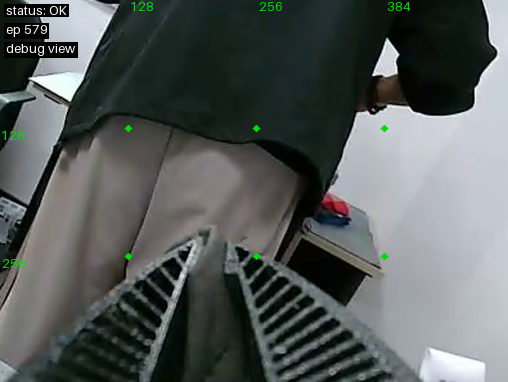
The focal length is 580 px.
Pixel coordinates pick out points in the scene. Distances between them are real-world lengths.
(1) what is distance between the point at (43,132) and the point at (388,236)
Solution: around 1.26 m
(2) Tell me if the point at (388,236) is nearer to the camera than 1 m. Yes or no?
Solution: no
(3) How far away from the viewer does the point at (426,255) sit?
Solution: around 1.51 m
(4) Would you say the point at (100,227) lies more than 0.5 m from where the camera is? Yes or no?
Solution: yes
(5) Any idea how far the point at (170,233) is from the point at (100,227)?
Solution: around 0.10 m
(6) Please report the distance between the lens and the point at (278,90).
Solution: around 0.69 m
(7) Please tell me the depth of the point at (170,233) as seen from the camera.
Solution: around 0.74 m
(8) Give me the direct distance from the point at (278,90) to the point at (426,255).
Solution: around 0.96 m
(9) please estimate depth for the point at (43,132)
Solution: around 2.06 m
